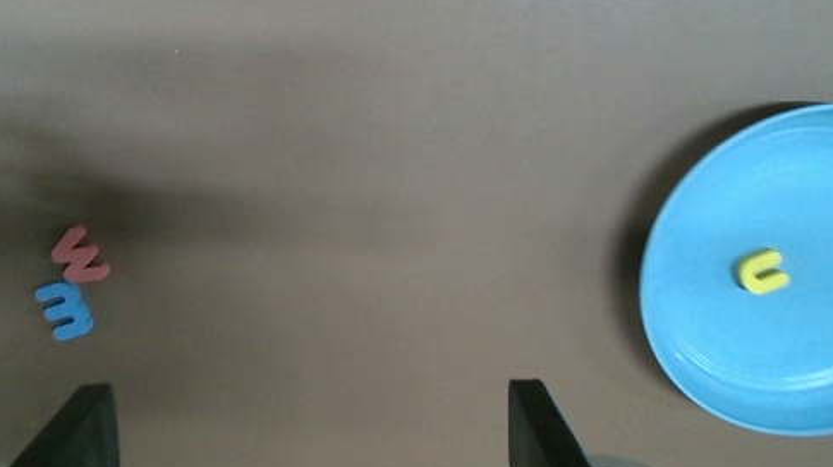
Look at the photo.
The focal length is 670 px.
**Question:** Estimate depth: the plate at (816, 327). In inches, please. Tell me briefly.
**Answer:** Seen from the camera, the plate at (816, 327) lies at a depth of 15.5 in.

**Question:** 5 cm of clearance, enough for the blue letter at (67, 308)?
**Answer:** yep

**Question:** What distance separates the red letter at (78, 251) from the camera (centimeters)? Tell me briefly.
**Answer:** Along the camera's viewing axis, the red letter at (78, 251) is 39.7 cm out.

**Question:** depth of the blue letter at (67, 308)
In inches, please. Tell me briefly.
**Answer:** From where the picture was taken, the blue letter at (67, 308) is about 16.0 in away.

